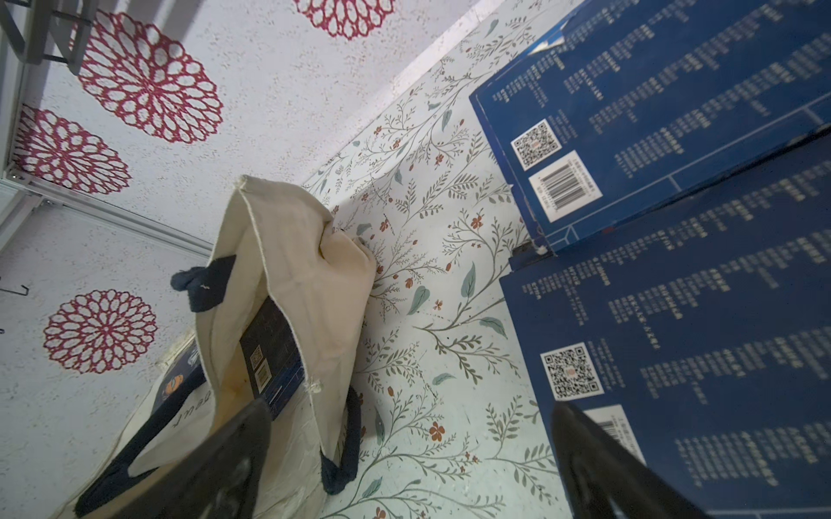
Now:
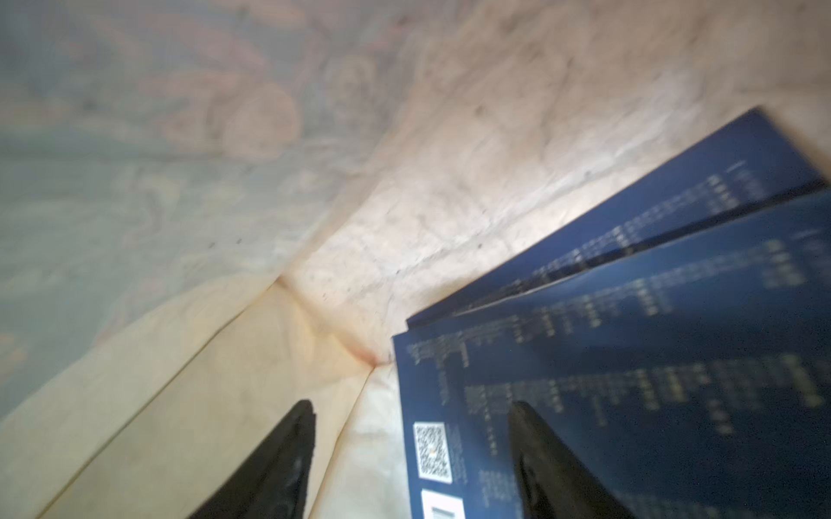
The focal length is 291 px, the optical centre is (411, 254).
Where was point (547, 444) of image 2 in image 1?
on the gripper
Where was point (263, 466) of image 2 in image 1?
on the gripper
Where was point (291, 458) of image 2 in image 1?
on the gripper
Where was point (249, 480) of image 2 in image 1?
on the gripper
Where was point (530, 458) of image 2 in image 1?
on the gripper
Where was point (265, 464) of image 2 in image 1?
on the gripper
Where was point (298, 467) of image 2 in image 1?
on the gripper
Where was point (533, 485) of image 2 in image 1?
on the gripper
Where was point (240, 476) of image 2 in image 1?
on the gripper
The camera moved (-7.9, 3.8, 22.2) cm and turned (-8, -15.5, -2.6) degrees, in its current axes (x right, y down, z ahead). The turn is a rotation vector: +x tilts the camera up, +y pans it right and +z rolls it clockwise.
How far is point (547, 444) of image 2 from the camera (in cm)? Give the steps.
In image 1: it moves with the camera, so can't triangulate
Depth ≈ 7.5 cm
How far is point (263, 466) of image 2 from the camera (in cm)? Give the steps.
In image 1: it moves with the camera, so can't triangulate
Depth ≈ 6.9 cm
